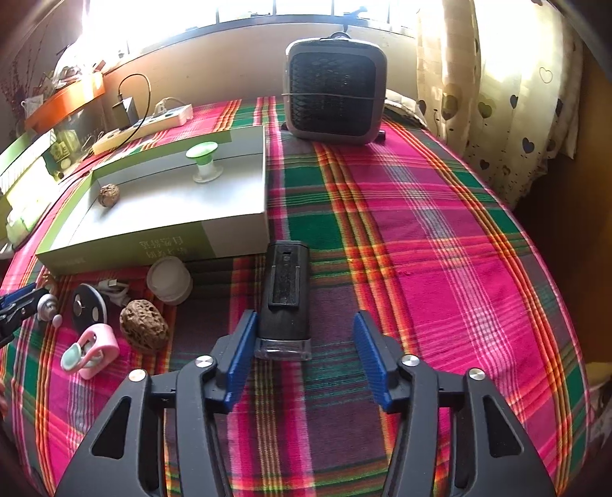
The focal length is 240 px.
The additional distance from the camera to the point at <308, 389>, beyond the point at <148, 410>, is 0.052 meters.
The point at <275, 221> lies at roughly 0.176 meters from the camera.
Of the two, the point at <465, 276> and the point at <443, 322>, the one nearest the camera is the point at <443, 322>.
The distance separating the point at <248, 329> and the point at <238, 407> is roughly 0.043 meters.
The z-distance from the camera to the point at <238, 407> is 0.097 meters.
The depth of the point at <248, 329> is 0.100 meters.
